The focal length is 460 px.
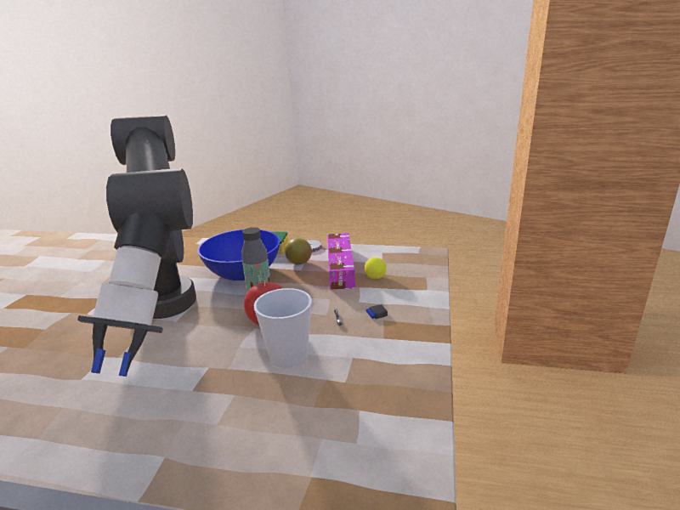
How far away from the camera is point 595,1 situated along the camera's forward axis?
140.2 cm

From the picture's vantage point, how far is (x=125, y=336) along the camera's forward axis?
75.5cm

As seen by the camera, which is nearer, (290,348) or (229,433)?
(229,433)

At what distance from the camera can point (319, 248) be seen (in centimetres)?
102.5

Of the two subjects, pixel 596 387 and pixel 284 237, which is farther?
pixel 596 387

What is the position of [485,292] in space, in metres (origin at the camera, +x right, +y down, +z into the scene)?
(0.820, 0.213, 2.576)

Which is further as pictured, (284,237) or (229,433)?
(284,237)

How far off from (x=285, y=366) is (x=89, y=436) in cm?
25.7

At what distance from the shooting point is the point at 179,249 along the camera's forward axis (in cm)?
79.6

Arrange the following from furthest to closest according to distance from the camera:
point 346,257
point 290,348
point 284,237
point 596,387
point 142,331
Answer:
point 596,387, point 284,237, point 346,257, point 290,348, point 142,331

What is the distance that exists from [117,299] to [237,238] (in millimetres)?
456

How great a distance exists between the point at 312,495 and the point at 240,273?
1.558 ft

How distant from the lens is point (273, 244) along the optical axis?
962 millimetres

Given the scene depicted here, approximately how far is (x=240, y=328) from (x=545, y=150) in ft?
4.35

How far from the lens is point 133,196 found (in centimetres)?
56.2

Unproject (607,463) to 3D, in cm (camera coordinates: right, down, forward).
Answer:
(89.8, 70.1, 153.9)

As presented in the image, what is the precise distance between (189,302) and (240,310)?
95 mm

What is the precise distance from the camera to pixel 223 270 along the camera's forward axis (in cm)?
86.2

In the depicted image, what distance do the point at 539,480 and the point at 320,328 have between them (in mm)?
1179

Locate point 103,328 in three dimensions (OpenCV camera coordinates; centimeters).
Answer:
(-27.7, 8.6, 53.6)

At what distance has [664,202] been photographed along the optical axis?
1.61m

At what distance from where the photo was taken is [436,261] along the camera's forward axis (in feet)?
3.13

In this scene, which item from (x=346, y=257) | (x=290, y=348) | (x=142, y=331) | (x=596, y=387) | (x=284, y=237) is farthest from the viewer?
(x=596, y=387)
